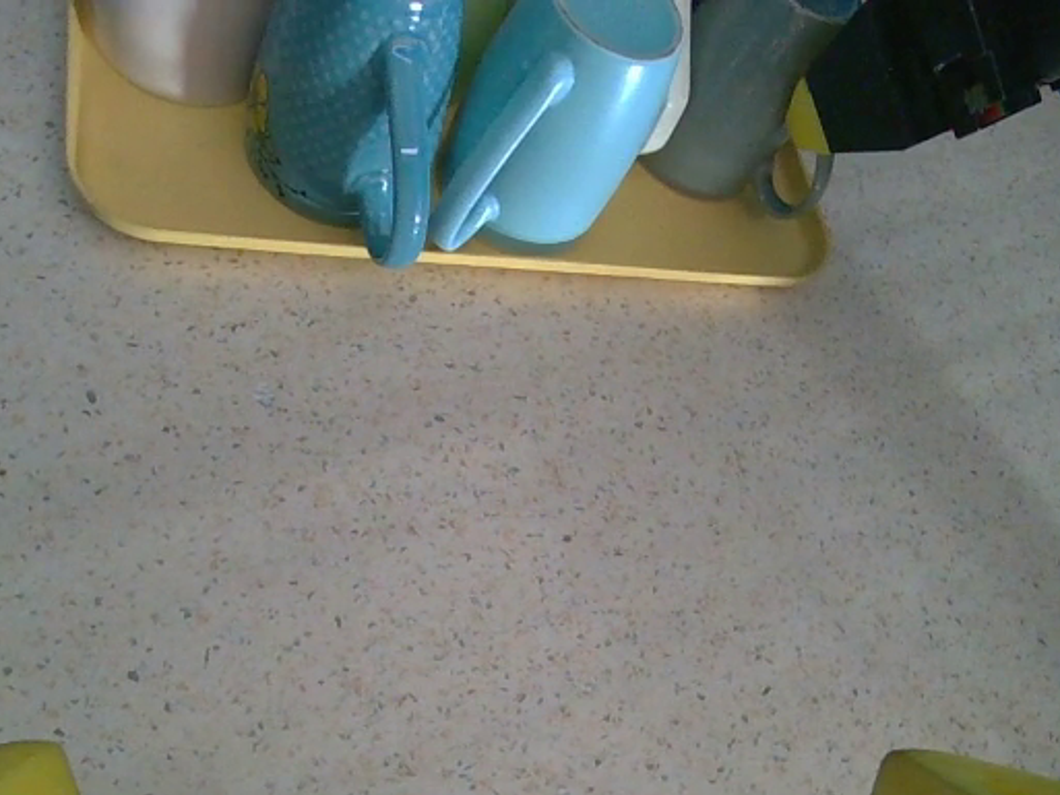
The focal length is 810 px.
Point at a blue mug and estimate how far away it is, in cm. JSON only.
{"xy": [571, 83], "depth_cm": 29.7}
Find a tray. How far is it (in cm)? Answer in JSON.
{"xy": [158, 166], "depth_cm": 33.5}
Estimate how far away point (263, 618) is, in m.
0.293
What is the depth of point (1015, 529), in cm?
43.1
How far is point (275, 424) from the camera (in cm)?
31.8
